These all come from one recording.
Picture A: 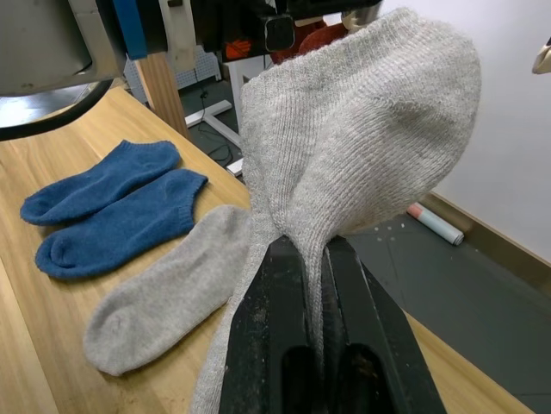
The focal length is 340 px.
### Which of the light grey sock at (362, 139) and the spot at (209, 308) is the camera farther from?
the spot at (209, 308)

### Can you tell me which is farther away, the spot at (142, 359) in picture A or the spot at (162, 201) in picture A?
the spot at (162, 201) in picture A

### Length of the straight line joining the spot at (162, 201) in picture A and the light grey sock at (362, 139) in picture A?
around 320 millimeters

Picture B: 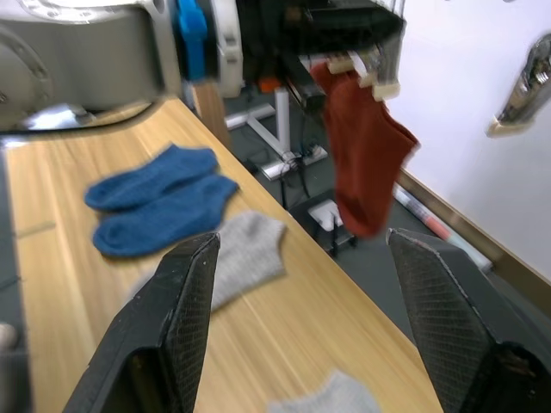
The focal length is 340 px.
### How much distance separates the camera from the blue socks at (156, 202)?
around 431 millimeters

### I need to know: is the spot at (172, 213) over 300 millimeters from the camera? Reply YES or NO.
YES

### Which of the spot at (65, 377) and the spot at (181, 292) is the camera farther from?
the spot at (65, 377)

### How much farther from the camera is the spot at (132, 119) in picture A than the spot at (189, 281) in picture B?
442 millimeters

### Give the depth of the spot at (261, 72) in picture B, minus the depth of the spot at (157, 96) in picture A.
-320 millimeters

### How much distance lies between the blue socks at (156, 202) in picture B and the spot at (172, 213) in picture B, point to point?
around 34 millimeters

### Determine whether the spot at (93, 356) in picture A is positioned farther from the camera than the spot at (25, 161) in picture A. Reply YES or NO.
NO

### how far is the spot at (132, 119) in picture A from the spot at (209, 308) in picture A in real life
around 363 millimeters

